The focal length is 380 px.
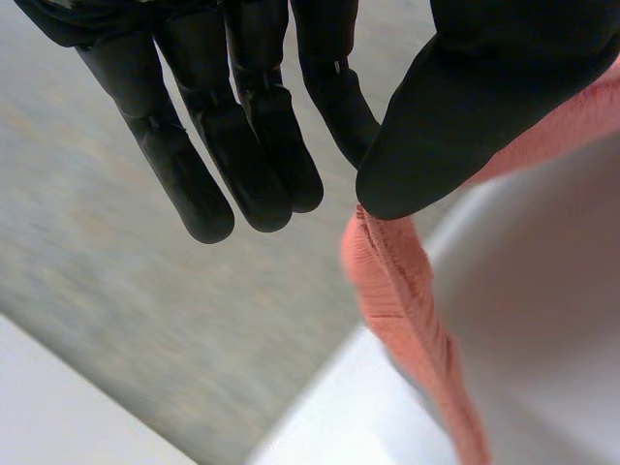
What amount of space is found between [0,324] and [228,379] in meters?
0.33

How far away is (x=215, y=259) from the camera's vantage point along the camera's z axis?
586 millimetres

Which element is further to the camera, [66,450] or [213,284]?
[213,284]

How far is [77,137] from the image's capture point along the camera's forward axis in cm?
55.5

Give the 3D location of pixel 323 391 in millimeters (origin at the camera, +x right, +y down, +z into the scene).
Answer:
(18, 228, 555)

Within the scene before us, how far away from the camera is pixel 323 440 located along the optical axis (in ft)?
1.49

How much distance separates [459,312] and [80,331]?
1.724ft

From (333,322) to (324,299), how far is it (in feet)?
0.13

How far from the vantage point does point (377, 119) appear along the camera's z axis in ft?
2.05

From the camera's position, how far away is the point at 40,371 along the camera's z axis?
1.646 ft

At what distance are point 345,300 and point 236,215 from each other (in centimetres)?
22.0

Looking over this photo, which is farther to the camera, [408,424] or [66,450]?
[66,450]

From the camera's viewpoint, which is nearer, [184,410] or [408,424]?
[408,424]

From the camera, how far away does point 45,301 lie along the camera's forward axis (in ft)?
1.80

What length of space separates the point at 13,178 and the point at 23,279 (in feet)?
0.48

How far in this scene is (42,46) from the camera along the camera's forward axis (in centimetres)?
54.7

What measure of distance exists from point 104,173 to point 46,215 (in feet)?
0.33

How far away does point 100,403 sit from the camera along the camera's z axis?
528 mm

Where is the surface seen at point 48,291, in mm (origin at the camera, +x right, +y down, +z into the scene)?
(-383, 81, 551)

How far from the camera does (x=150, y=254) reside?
572 mm

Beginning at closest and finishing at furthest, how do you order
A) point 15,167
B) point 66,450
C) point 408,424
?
point 408,424, point 66,450, point 15,167

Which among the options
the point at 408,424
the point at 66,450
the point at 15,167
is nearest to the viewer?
the point at 408,424

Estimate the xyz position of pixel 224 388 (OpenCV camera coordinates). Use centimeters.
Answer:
(-13.5, 23.9, 59.0)
